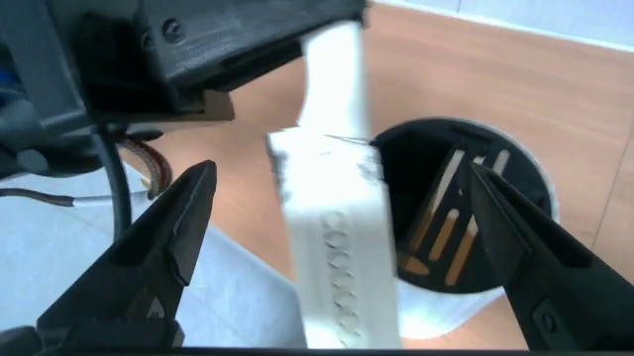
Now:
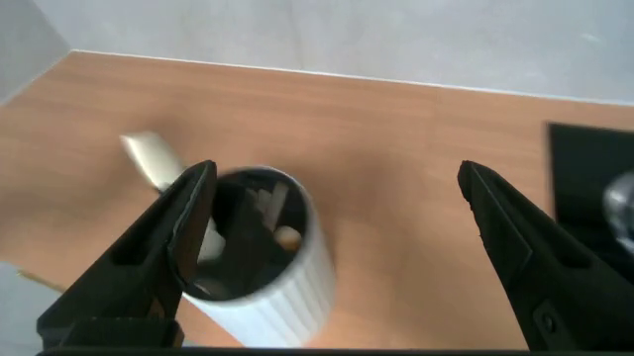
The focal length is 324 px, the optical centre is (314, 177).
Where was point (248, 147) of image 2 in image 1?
[380, 94]
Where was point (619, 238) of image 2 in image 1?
out of view
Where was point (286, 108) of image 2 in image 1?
[430, 55]
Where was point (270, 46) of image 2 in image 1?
out of view
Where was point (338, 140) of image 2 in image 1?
[494, 104]
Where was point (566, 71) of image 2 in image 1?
out of view
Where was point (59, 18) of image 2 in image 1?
out of view
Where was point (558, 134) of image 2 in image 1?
out of view
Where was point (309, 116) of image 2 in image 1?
[458, 69]
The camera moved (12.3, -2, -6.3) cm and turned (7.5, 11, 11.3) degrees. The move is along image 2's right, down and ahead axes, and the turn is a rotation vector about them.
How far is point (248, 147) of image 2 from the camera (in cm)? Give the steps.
In image 1: (380, 94)
Lens distortion: small
Corrected for the turn = (380, 94) rotated by (-7.5, -11, -11.3) degrees = (304, 134)
Parallax in x = 304 - 248 = 56 px
Pixels from centre = 304 - 314 = -10 px
Depth = (focal length * move right - pixels from centre * move ahead) / parallax = (324 * 12.3 - (-10) * (-6.3)) / 56 = (3985.2 - 63) / 56 = 3922.2 / 56 = 70.0 cm
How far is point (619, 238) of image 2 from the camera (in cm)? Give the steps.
In image 1: out of view, so can't triangulate
Depth by eye ≈ 46.1 cm
